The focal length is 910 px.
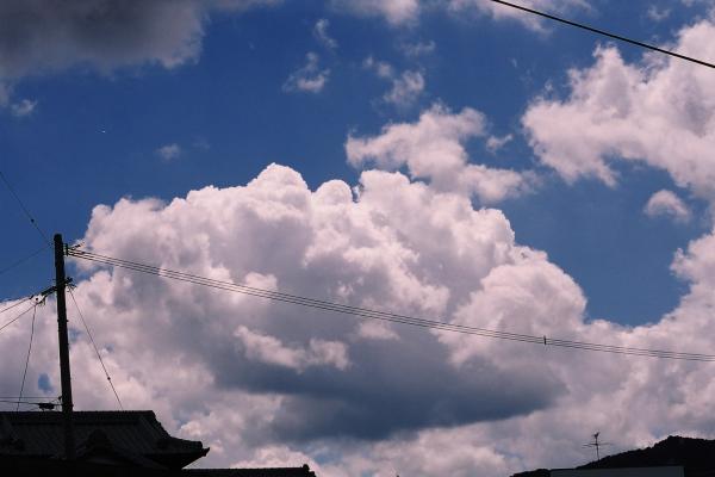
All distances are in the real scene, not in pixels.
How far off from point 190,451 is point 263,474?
4.81 metres

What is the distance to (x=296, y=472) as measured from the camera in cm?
5128

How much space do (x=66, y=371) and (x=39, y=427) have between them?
2398 cm

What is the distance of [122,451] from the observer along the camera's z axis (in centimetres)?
4272

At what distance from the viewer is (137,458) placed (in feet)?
143

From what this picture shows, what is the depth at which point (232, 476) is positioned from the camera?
49.9m

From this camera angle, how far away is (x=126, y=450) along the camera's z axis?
47.5 metres

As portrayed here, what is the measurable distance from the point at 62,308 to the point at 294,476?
26.1 metres

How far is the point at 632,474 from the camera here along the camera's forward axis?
261ft

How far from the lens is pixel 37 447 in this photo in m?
47.1

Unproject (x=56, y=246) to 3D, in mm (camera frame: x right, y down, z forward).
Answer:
(-9514, 245, 28891)

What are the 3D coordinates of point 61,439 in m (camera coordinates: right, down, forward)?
(-15.76, 10.69, 48.62)

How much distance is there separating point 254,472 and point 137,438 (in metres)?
6.75

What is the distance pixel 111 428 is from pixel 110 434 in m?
0.81

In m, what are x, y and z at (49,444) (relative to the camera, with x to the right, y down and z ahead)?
(-16.09, 10.74, 47.72)

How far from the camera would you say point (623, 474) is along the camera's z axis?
79562mm

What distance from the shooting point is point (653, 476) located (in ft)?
260
